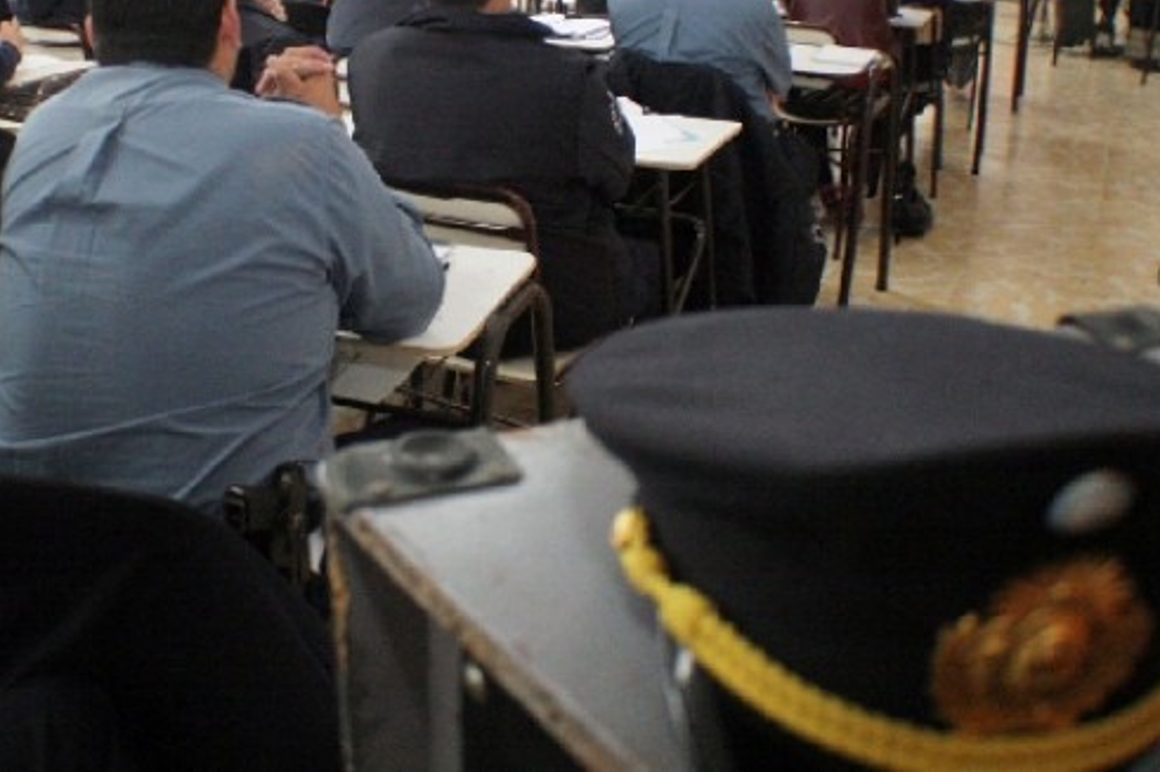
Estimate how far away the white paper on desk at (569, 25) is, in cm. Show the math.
Edge pixels: (530, 18), (609, 26)
True size ≈ 24.3 cm
Size in the image = √((609 − 530)² + (26 − 18)²) = 79 px
Focal length ≈ 1430 px
Distance from the camera = focal length × true size / size in the image = 1430 × 24.3 / 79 = 439.9 cm
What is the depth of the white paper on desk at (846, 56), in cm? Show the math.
Edge pixels: (817, 49), (875, 56)
True size ≈ 17.1 cm
Size in the image = √((875 − 817)² + (56 − 49)²) = 58 px
Distance from the camera = focal length × true size / size in the image = 1430 × 17.1 / 58 = 421.6 cm
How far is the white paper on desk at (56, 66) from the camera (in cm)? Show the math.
Edge pixels: (7, 84), (94, 64)
True size ≈ 26.8 cm
Size in the image = √((94 − 7)² + (84 − 64)²) = 89 px
Distance from the camera = focal length × true size / size in the image = 1430 × 26.8 / 89 = 430.6 cm
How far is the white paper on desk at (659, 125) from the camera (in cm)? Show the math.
Edge pixels: (616, 99), (692, 138)
True size ≈ 18.6 cm
Size in the image = √((692 − 616)² + (138 − 99)²) = 85 px
Distance from the camera = focal length × true size / size in the image = 1430 × 18.6 / 85 = 312.9 cm
